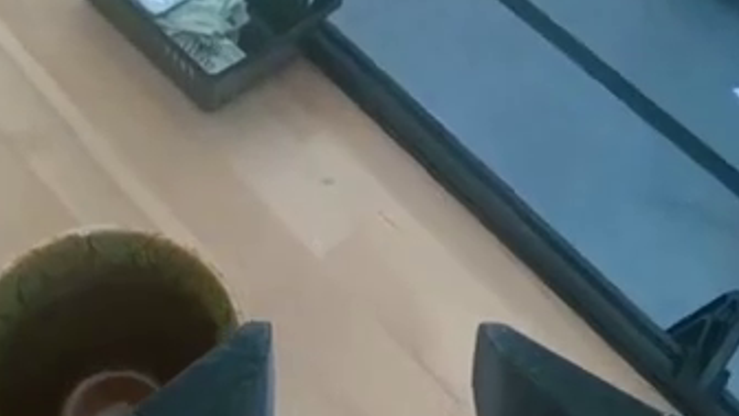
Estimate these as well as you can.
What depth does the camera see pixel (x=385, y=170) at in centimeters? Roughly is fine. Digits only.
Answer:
45
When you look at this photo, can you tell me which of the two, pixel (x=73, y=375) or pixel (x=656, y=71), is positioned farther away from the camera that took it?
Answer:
pixel (x=656, y=71)
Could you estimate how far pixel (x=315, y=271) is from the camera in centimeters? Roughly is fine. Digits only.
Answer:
40
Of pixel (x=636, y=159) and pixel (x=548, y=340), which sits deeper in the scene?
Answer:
pixel (x=636, y=159)
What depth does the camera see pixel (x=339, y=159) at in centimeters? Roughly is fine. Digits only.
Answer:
45
